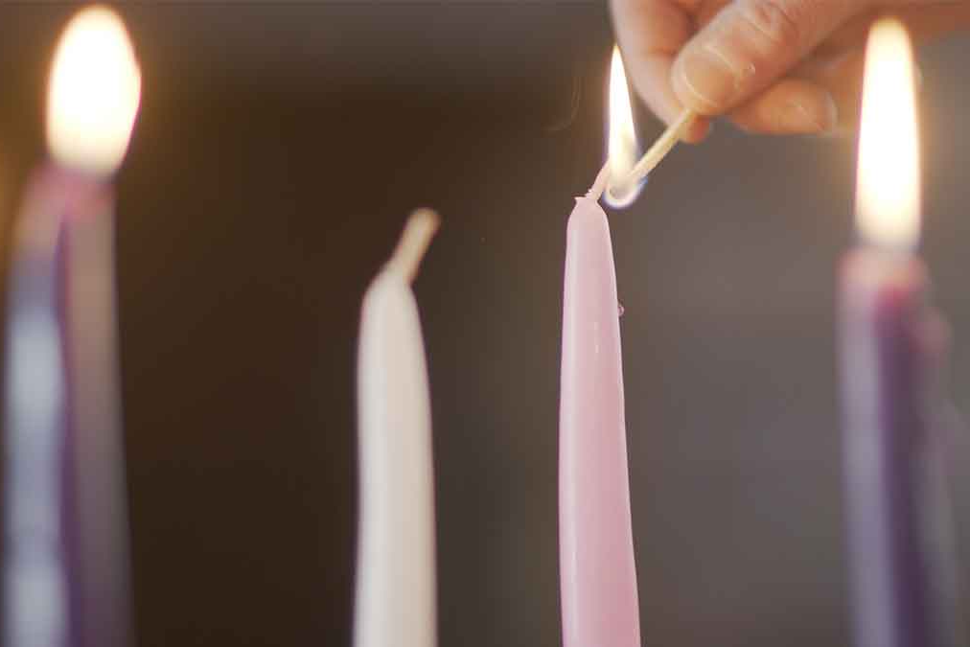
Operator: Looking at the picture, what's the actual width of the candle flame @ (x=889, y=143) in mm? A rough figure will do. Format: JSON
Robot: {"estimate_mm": 14}
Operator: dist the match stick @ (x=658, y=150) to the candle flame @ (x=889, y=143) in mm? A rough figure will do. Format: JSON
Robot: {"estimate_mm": 62}
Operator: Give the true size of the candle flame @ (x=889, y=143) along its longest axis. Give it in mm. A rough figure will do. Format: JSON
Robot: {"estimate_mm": 56}
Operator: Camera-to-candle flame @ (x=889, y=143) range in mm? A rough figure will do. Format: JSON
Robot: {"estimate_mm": 347}
